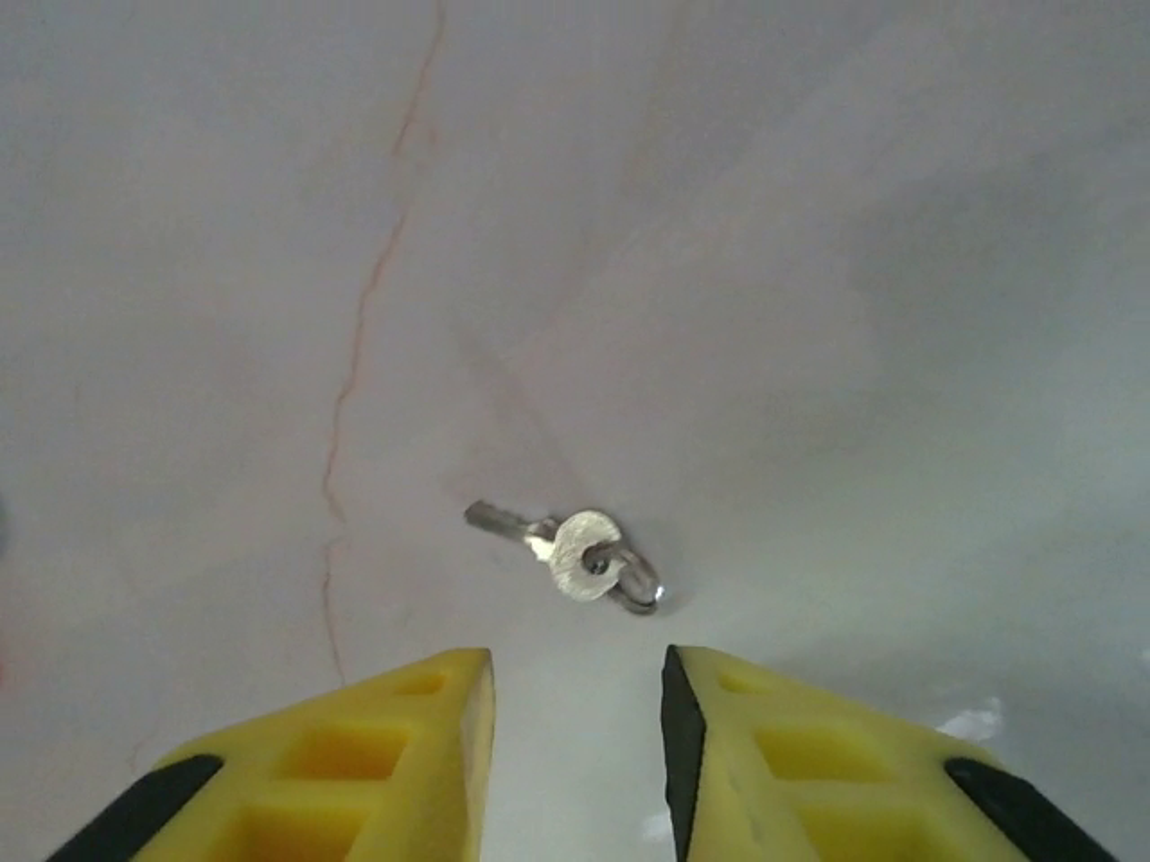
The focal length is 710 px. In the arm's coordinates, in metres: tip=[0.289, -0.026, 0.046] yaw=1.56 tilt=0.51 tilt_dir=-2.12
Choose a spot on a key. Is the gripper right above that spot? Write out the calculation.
Key: pixel (566, 550)
Spot straight below the gripper: (664, 587)
Offset right in the image ≈ -0.019 m
Offset up in the image ≈ 0.003 m
Image right, in the arm's axes = (cos(yaw), sin(yaw)) = (cos(1.56), sin(1.56)) = (0.011, 1.000)
Image up, in the arm's axes = (-sin(yaw), cos(yaw)) = (-1.000, 0.011)
Move = offset right × image right + offset up × image up = -0.019 × (0.011, 1.000) + 0.003 × (-1.000, 0.011) = (-0.003, -0.019) m
Target = tip + move = (0.289, -0.026) + (-0.003, -0.019) = (0.286, -0.045) m
Length of the move = √((-0.003)² + (-0.019)²) = 0.019 m
Lined up (within 0.02 m)? 0.019 < 0.02, so yes
